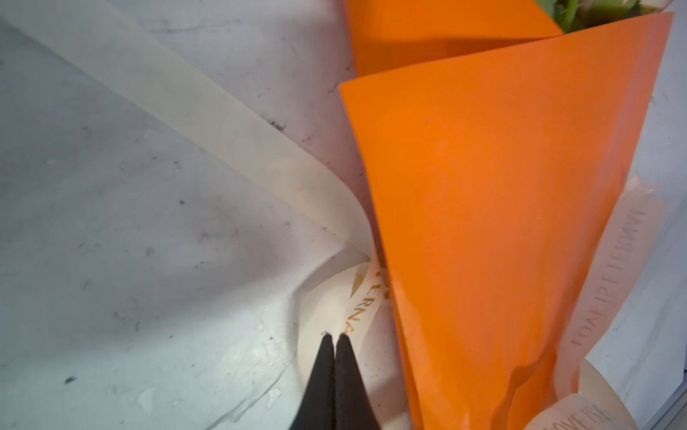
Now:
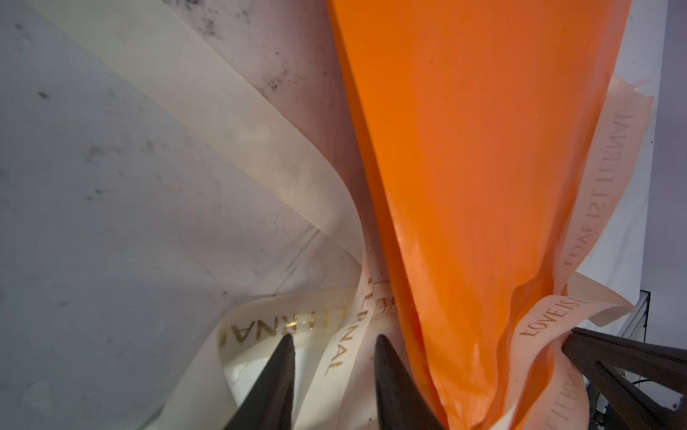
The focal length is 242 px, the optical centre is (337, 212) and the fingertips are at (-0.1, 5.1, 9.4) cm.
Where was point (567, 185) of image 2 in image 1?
[574, 272]
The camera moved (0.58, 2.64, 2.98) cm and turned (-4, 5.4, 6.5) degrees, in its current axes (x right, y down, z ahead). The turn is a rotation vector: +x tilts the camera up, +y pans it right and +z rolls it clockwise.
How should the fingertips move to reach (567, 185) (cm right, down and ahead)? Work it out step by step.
Same point in image 1: (574, 272)
Lens distortion: small, but non-square pixels can throw off triangulation
Depth by eye: about 17.2 cm
Right of the camera = (x - centre x) * depth / focal length = (567 - 337) * 17.2 / 242 = 16.3 cm
Down from the camera = (y - centre y) * depth / focal length = (185 - 212) * 17.2 / 242 = -1.9 cm
Offset = (right, down, depth) - fingertips = (16.3, -1.9, 17.2) - (-0.1, 5.1, 9.4) = (16.4, -7.0, 7.8) cm
Is that point where the fingertips would close? no
